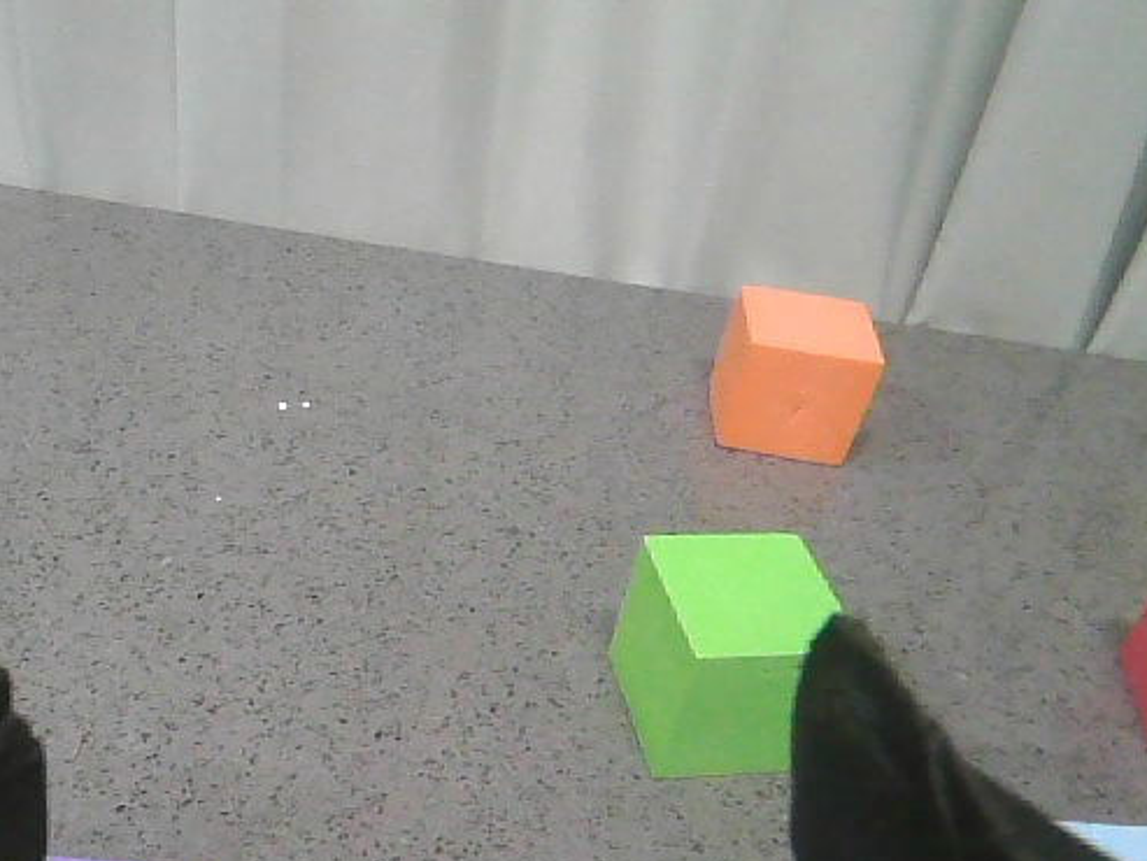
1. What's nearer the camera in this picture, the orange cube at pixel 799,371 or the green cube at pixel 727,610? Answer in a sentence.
That's the green cube.
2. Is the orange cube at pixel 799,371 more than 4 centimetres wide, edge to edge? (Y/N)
Y
